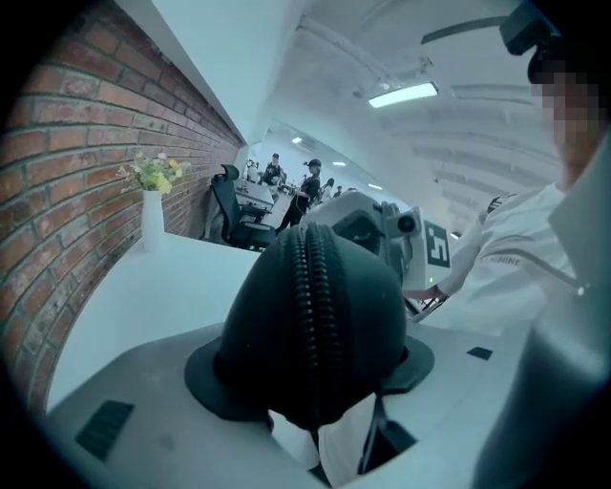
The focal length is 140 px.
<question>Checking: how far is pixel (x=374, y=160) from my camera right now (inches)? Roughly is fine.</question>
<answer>121</answer>
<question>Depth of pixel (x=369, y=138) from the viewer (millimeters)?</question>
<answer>2755</answer>
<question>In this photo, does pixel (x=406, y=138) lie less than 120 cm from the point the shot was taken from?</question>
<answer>No.</answer>
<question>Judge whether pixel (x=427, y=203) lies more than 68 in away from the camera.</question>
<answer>Yes.</answer>
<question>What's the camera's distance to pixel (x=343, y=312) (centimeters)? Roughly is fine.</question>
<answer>8</answer>
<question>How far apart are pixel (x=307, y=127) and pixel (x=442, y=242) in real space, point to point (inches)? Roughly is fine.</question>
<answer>131</answer>
